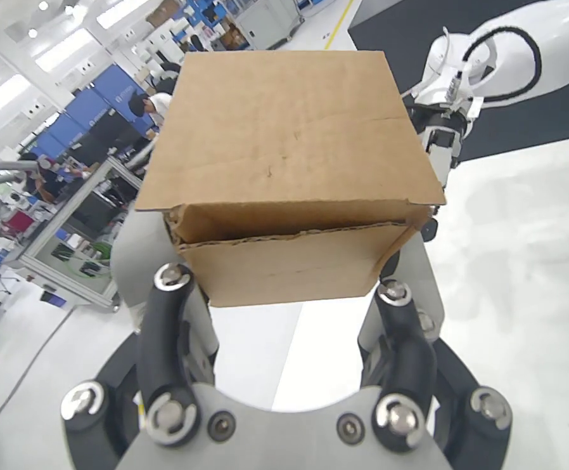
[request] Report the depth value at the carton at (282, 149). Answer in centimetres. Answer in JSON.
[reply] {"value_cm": 9.3}
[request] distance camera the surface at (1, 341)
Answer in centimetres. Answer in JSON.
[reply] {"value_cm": 470.6}
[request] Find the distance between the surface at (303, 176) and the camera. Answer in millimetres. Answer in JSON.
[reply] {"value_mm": 87}
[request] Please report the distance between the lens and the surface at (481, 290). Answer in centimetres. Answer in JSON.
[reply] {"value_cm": 50.1}
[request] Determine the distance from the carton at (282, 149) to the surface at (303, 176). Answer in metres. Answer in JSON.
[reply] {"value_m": 0.013}
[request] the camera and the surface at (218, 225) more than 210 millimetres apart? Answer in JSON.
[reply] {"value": false}
